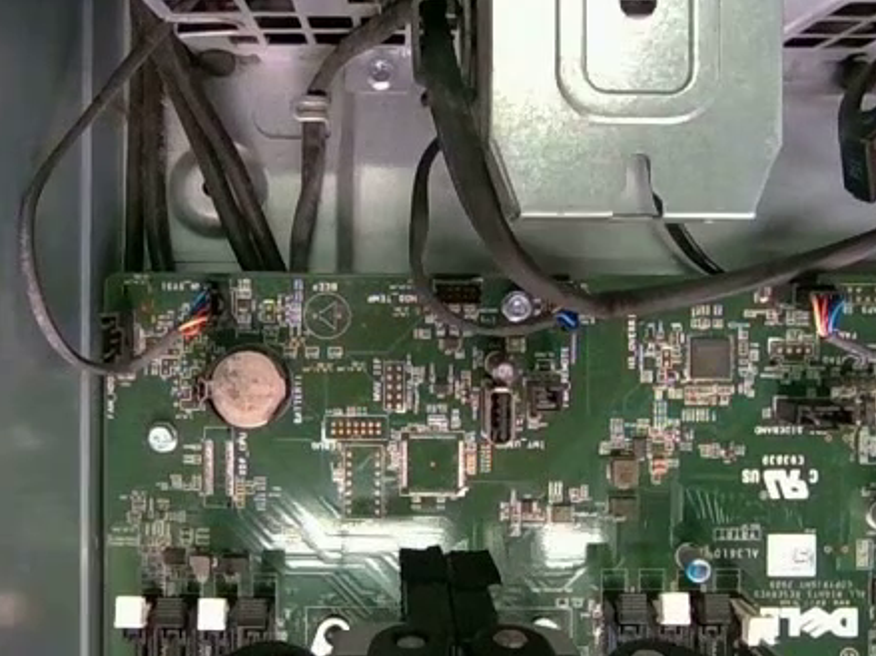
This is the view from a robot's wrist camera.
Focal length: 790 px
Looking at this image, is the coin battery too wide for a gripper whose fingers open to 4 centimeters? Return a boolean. false
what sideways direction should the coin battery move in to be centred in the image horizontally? right
